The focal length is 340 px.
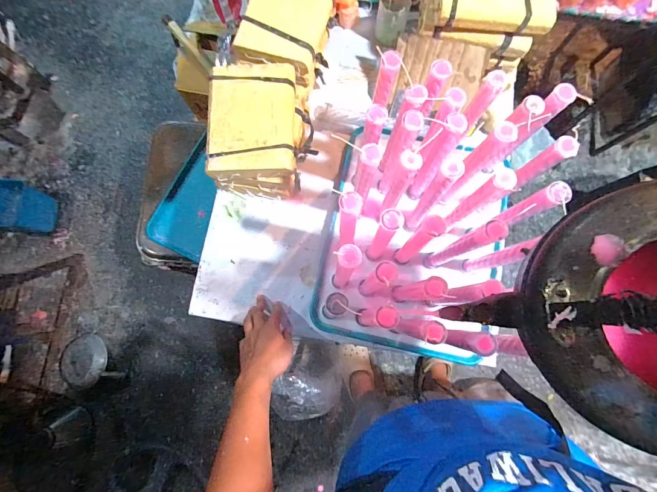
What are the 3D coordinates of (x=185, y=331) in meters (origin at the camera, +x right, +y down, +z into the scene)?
(-0.598, 0.359, 1.418)

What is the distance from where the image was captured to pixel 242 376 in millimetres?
519

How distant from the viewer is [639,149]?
1.481 metres

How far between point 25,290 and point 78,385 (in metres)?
0.443

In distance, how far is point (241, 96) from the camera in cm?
63.5

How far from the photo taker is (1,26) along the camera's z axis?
1.343m

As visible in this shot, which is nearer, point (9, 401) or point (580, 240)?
point (580, 240)

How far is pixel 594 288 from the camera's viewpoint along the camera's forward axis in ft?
0.852

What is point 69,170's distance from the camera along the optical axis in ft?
4.899

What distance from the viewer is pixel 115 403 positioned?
1.379 meters

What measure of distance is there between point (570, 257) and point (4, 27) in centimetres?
203.3

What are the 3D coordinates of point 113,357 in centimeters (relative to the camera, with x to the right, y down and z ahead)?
(-86.6, 45.1, 136.9)

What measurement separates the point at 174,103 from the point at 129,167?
1.161 feet

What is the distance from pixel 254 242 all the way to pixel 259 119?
249 mm

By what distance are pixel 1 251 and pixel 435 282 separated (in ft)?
6.120

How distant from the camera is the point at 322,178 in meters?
0.741

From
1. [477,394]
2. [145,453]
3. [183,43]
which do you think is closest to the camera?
[477,394]

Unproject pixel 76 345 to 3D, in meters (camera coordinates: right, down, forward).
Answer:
(-1.020, 0.403, 1.378)

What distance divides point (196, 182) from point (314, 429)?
1012mm

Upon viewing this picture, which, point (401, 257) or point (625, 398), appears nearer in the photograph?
point (625, 398)

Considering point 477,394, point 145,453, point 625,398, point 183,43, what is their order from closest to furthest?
point 625,398, point 477,394, point 183,43, point 145,453

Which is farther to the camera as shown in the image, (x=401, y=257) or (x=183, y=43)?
(x=183, y=43)

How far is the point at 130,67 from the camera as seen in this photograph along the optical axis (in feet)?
5.177
